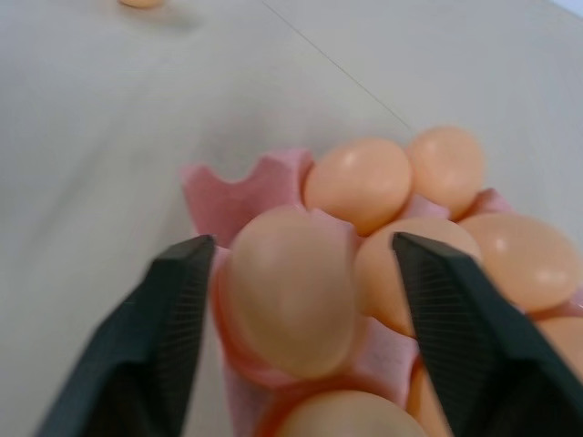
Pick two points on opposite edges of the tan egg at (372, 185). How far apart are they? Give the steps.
Real span ≈ 3.9 cm
Edge pixels: (322, 160), (403, 202)
Span in pixels = √((403 - 322)² + (202 - 160)²) = 91 px
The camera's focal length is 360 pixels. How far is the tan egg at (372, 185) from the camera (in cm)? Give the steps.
Distance from the camera = focal length × real span / span in pixels = 360 × 3.9 / 91 = 15.4 cm
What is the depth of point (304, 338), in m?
0.099
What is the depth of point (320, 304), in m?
0.102
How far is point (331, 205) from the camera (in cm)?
14.7
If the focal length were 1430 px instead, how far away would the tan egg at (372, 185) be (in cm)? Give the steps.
Distance from the camera = focal length × real span / span in pixels = 1430 × 3.9 / 91 = 61.3 cm
